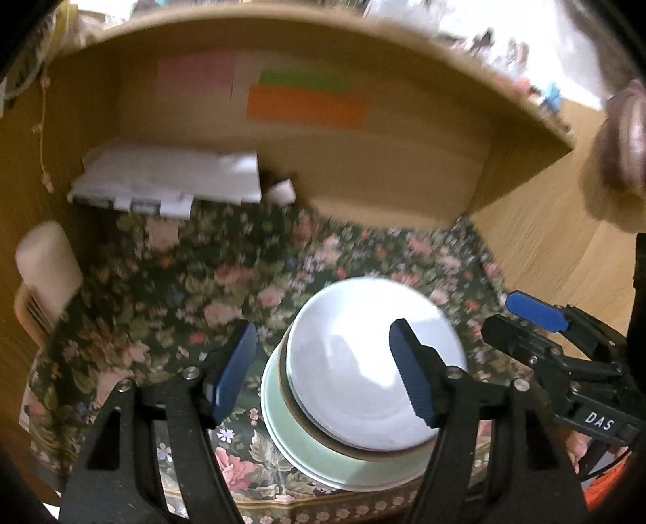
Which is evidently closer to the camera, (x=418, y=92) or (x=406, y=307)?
(x=406, y=307)

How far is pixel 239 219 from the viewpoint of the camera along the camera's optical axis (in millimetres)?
341

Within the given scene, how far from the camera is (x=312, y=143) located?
1.341ft

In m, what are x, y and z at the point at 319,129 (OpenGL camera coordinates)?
(-0.005, 0.230, -0.393)

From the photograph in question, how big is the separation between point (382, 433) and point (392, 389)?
0.052 metres

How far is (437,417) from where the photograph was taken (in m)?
0.059

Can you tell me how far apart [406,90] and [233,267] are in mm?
431

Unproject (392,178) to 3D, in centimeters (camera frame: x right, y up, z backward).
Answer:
(14.2, 16.7, -47.2)

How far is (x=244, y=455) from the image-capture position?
0.160 meters

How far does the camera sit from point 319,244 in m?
0.450

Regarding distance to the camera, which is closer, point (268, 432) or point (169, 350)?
point (268, 432)

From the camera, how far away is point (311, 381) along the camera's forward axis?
0.551 feet

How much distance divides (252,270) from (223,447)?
251 mm

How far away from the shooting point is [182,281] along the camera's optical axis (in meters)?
0.307

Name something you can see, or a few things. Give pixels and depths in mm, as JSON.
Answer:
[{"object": "pale green plate", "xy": [315, 452], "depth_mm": 157}, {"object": "flowery cloth", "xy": [169, 306], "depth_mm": 272}, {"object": "white bowl", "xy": [371, 363], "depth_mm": 211}]

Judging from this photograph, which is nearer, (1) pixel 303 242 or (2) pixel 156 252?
(2) pixel 156 252

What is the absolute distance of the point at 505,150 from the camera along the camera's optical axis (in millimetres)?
396

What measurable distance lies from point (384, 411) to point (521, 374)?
0.871 feet
